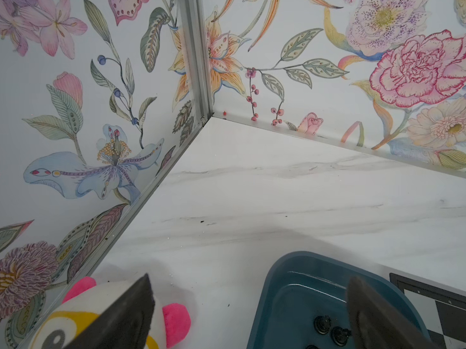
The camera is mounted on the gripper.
Which of these two is closer to the gripper's fingertips: the square black-and-silver chessboard at (464, 322) or the plush toy at (88, 298)?
[A] the plush toy [B] the square black-and-silver chessboard
A

Which horizontal direction in the frame leads the plush toy at (88, 298) to the teal oblong plastic bin at (307, 278)?
[A] right [B] left
A

